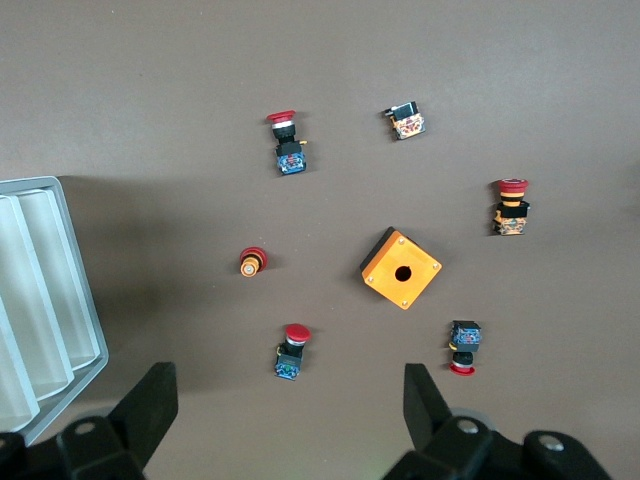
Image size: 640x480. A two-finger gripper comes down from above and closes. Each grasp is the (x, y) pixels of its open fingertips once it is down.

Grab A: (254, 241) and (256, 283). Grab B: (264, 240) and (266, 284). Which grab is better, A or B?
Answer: A

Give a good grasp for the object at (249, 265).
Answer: [[252, 239], [252, 284]]

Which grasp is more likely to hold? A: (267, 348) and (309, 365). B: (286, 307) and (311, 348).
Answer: A

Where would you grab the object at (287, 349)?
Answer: [[272, 343], [309, 352]]

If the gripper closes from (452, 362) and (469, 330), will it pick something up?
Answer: No

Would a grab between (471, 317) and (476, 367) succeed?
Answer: Yes

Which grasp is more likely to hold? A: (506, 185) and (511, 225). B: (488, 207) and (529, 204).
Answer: B

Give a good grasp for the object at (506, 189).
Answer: [[483, 208], [532, 203]]

